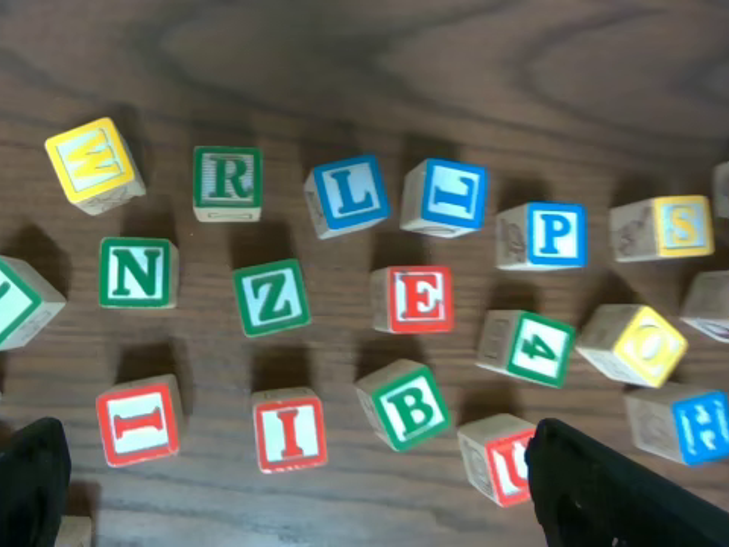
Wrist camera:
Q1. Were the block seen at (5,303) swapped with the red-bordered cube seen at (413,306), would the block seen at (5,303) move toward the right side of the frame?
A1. yes

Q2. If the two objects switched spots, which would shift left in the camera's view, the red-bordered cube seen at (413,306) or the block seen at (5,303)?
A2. the red-bordered cube

